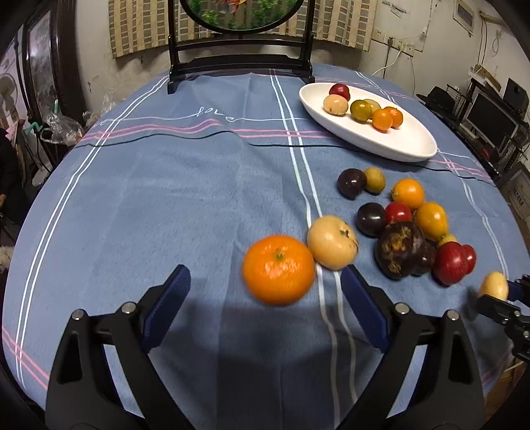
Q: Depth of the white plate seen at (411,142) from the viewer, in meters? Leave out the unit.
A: 0.276
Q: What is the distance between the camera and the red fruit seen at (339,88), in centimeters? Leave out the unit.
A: 31.3
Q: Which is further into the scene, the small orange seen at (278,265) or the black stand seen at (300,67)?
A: black stand
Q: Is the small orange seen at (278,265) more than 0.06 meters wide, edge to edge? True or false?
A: False
